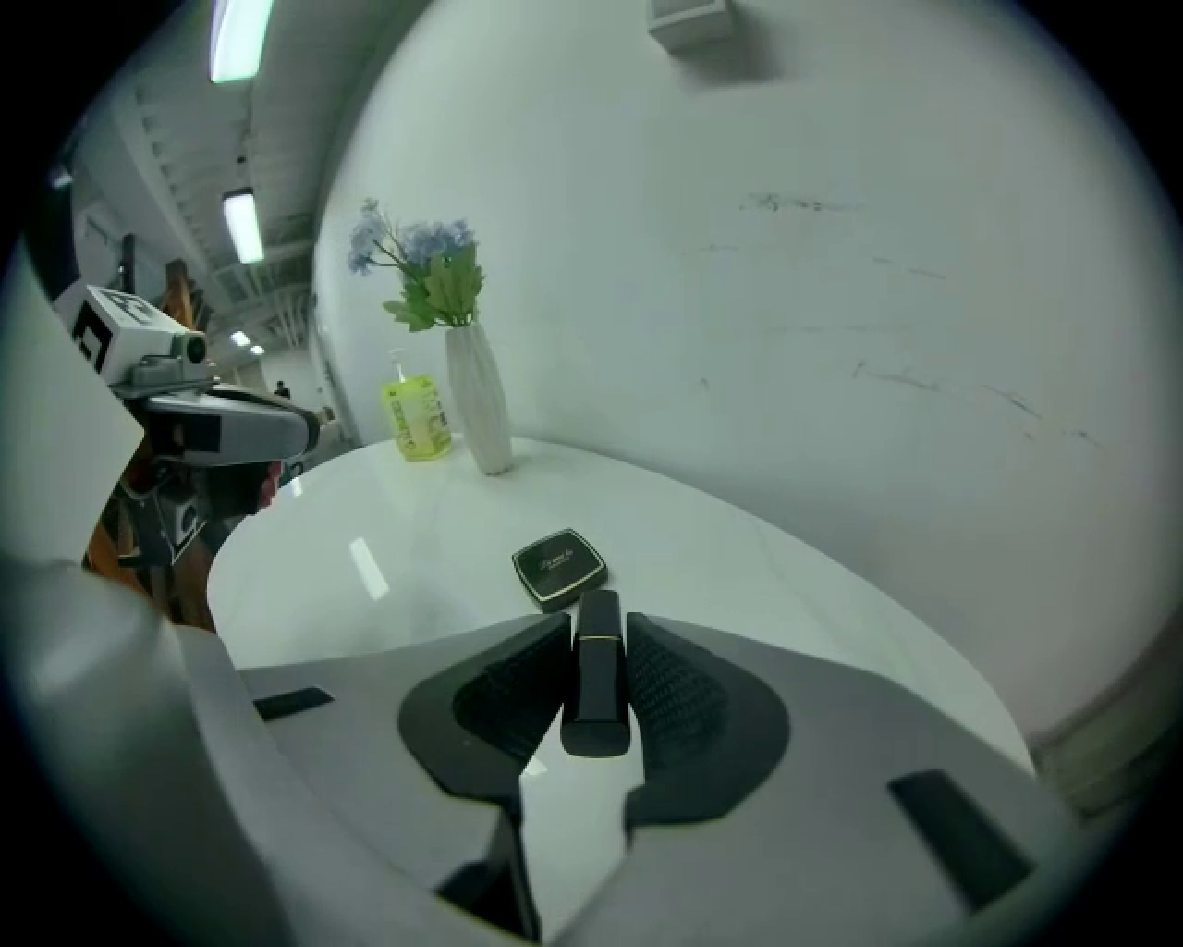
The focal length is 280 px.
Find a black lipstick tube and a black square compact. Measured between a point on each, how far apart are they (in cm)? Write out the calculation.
Black lipstick tube: pixel (596, 670), depth ~ 9.6 cm
Black square compact: pixel (561, 566), depth ~ 22.4 cm
Gap across the image ~ 3.1 cm
Depth gap = 22.4 - 9.6 = 12.8 cm
Distance = sqrt(gap across the image**2 + depth gap**2) = sqrt(3.1**2 + 12.8**2) = 13.2 cm
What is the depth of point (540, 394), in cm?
47.8
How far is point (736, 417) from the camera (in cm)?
29.8
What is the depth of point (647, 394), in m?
0.355
